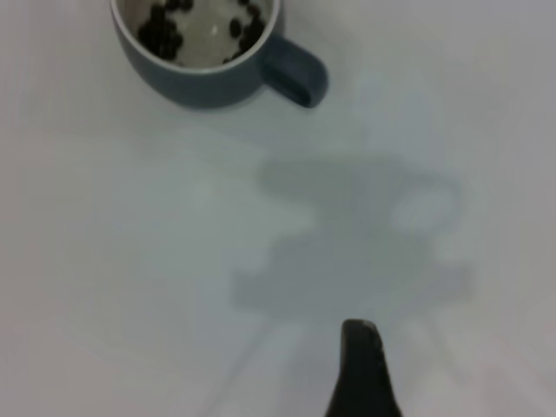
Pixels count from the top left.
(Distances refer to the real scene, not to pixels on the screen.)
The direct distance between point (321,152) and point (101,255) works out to 16 cm.
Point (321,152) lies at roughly 35 cm from the camera.
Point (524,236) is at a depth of 36 cm.
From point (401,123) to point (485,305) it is 13 cm.
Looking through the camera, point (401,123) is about 35 cm away.
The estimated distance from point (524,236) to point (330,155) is 14 cm.
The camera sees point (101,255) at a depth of 34 cm.
